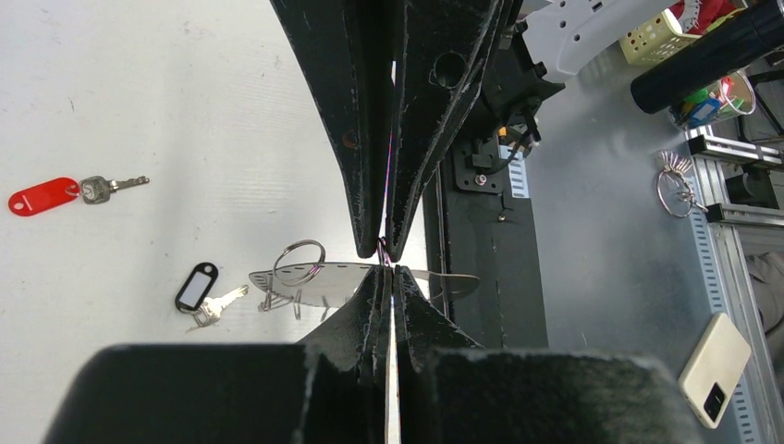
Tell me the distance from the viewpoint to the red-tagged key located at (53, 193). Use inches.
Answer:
About 13.2 in.
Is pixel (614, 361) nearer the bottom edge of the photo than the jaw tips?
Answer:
Yes.
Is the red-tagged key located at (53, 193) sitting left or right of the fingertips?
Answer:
Left.
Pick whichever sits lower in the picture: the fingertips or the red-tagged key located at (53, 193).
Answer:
The fingertips.
